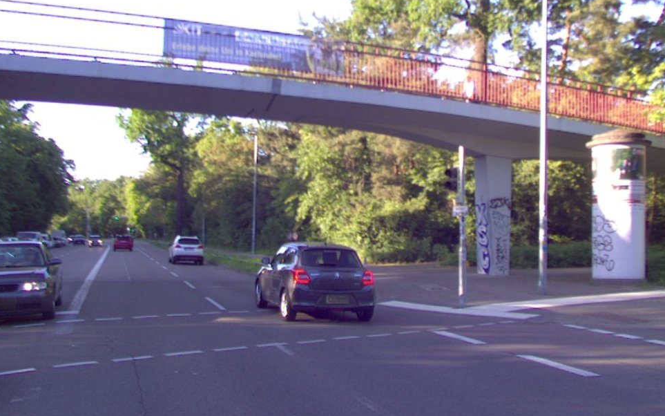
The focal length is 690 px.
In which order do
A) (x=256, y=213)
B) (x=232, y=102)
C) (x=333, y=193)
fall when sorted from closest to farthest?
(x=232, y=102) < (x=333, y=193) < (x=256, y=213)

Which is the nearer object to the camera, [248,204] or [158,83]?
[158,83]

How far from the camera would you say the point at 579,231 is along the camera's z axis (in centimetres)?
3202

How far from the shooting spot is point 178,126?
7381 cm

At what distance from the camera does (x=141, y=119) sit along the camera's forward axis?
7195 cm

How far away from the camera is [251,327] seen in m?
11.2

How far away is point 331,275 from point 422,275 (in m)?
10.7

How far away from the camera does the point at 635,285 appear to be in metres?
18.0

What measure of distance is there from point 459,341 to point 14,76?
13205mm

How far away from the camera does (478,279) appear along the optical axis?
65.1 feet

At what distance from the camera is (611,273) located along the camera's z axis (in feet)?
61.0

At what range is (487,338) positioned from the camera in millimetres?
10429

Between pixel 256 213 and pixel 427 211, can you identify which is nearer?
pixel 427 211

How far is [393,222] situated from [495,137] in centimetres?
1014

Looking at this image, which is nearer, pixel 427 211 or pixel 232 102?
pixel 232 102

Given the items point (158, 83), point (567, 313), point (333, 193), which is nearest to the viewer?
point (567, 313)

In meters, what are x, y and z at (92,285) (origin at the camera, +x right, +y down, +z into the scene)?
(-6.60, 2.08, 18.87)

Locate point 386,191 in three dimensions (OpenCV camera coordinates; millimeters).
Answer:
(2652, -808, 33933)

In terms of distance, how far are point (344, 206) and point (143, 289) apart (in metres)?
17.2

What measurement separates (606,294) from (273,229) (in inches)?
1392

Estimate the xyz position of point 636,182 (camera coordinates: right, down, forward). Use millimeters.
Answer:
(8132, -673, 18524)

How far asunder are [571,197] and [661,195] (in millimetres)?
5856

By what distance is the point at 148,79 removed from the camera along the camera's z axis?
1782 cm
